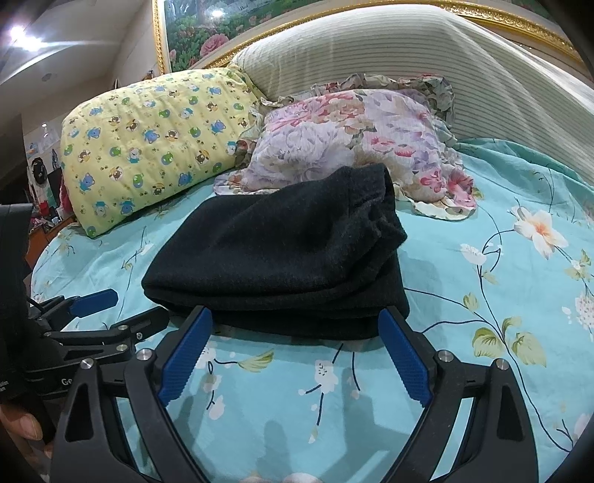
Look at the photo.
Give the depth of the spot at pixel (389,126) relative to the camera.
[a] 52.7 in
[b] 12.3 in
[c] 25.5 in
b
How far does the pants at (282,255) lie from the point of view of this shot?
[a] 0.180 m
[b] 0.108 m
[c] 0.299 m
a
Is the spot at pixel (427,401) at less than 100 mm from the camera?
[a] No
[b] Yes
b
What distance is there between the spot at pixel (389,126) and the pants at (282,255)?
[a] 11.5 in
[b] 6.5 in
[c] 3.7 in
a
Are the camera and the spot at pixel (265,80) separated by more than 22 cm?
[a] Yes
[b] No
a
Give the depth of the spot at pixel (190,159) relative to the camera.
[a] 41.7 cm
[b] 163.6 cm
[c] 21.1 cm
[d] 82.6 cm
a
